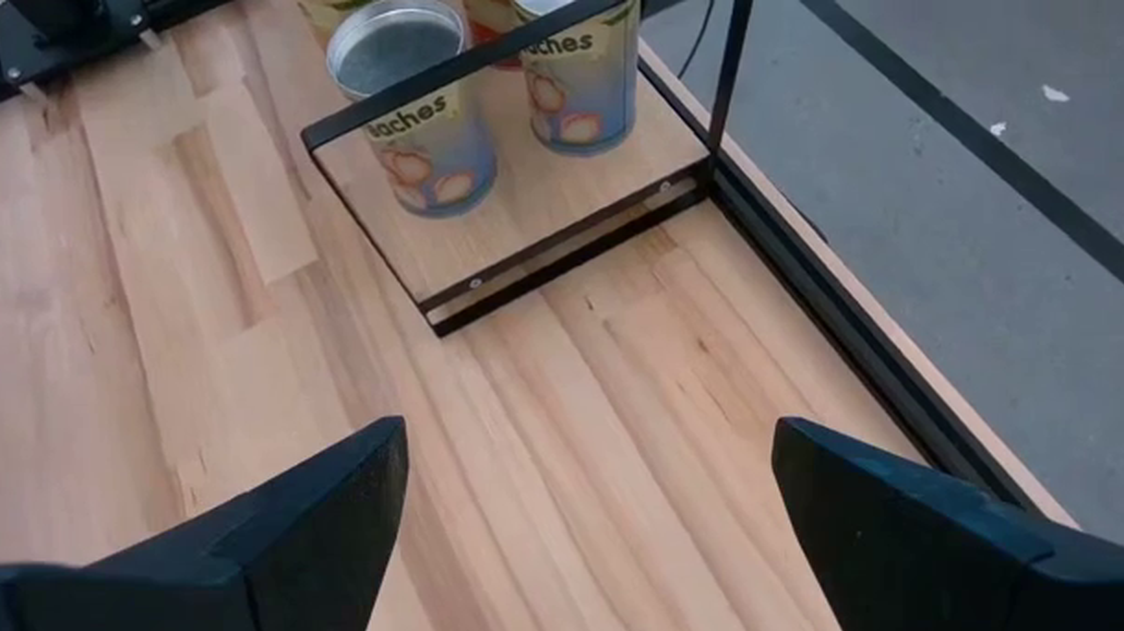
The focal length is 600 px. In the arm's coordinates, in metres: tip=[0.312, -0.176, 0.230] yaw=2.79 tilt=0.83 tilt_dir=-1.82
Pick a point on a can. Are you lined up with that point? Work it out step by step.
Can: at (582, 63)
Spot straight below the gripper: (612, 571)
Offset right in the image ≈ -0.002 m
Offset up in the image ≈ 0.232 m
Image right, in the arm's axes = (cos(yaw), sin(yaw)) = (cos(2.79), sin(2.79)) = (-0.939, 0.344)
Image up, in the arm's axes = (-sin(yaw), cos(yaw)) = (-0.344, -0.939)
Move = offset right × image right + offset up × image up = -0.002 × (-0.939, 0.344) + 0.232 × (-0.344, -0.939) = (-0.078, -0.219) m
New position = tip + move = (0.312, -0.176) + (-0.078, -0.219) = (0.234, -0.395) m
Distance to move = √((-0.078)² + (-0.219)²) = 0.232 m
Lined up (within 0.02 m)? 0.232 ≥ 0.02, so no
